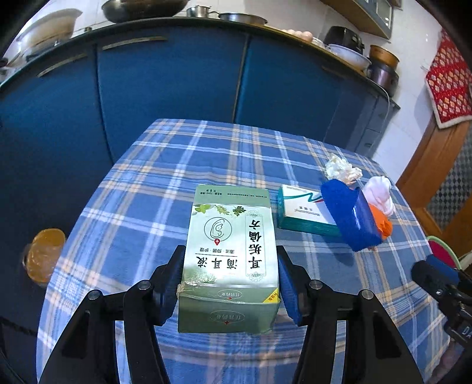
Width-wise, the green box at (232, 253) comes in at 5.5cm.
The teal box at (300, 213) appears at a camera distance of 17.4cm.
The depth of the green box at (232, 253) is 10.4cm.
